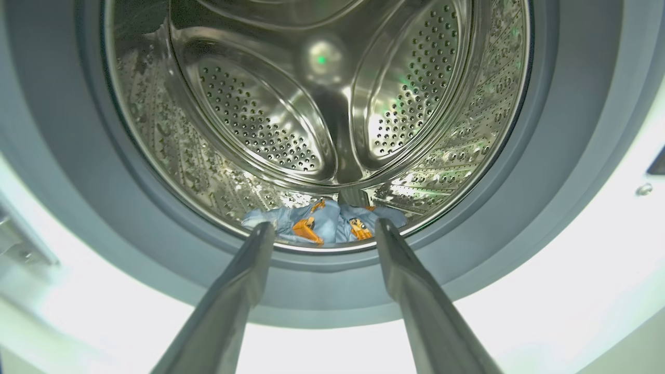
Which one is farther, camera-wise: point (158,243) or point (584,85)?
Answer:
point (158,243)
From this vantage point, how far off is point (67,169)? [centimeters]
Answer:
13.9
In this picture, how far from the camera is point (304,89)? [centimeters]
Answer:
46.8
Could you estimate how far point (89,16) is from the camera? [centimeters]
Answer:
14.3
